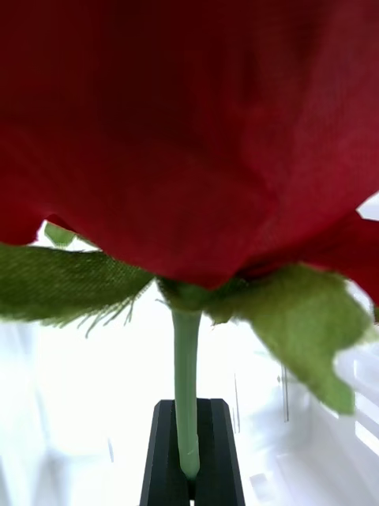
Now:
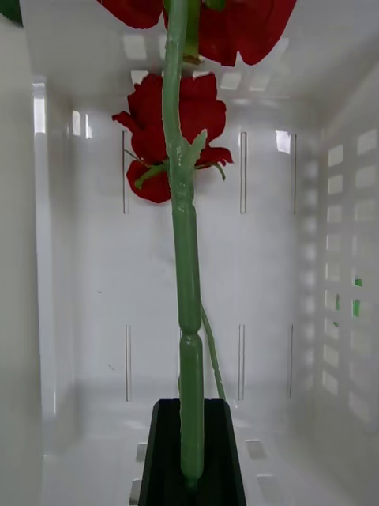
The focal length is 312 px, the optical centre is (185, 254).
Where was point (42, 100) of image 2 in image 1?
out of view
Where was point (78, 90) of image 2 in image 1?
out of view
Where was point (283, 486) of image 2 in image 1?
out of view
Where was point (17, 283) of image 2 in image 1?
out of view
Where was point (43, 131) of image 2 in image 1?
out of view
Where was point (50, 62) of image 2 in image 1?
out of view
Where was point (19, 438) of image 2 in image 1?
out of view
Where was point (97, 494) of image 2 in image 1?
out of view
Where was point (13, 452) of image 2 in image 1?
out of view
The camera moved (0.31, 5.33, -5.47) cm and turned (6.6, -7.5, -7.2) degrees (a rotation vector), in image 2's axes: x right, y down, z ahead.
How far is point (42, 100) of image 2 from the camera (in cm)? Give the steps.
Match in image 1: out of view, so can't triangulate
Estimated depth ≈ 24.6 cm
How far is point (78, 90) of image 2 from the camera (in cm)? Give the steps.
Match in image 1: out of view, so can't triangulate
Estimated depth ≈ 26.3 cm
